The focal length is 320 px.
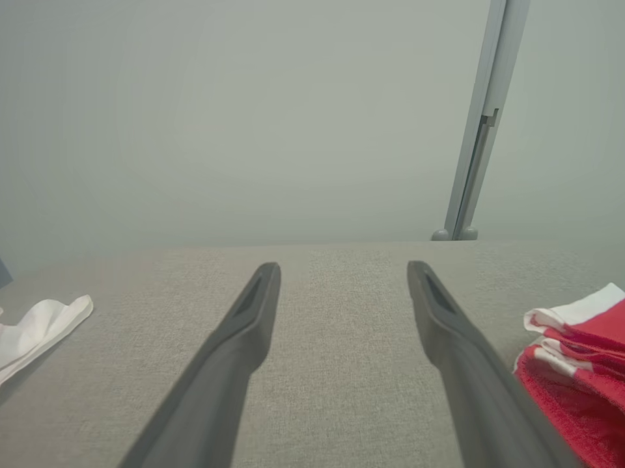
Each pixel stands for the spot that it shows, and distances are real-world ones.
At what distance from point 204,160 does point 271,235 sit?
19.6 cm

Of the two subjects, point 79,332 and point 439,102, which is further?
point 439,102

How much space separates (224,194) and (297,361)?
0.48 m

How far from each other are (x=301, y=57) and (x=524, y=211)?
0.59 meters

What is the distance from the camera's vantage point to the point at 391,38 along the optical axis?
0.54m

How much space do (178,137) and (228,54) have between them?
0.17 m

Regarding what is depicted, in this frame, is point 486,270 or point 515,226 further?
point 515,226

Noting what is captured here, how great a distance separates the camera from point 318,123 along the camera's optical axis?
1.969 feet

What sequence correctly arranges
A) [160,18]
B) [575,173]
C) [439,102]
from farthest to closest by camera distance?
1. [575,173]
2. [439,102]
3. [160,18]

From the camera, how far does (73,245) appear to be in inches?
27.29

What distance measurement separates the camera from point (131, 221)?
2.211 ft

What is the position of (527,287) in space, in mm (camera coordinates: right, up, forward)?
(221, -55, 302)

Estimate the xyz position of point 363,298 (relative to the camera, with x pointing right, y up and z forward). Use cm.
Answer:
(4.9, -6.2, 29.8)

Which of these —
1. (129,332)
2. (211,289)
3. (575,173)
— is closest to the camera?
(129,332)

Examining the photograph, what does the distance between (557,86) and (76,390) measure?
833 millimetres

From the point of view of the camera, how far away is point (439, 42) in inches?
21.32

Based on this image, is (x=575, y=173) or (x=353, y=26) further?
(x=575, y=173)

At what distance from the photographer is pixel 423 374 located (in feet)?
0.71

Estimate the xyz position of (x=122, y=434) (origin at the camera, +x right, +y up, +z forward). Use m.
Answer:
(-0.115, -0.122, 0.197)

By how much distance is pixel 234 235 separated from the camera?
2.287ft

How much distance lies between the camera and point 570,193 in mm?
682

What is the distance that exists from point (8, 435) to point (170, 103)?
513 mm

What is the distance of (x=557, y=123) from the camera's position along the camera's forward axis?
0.61 m
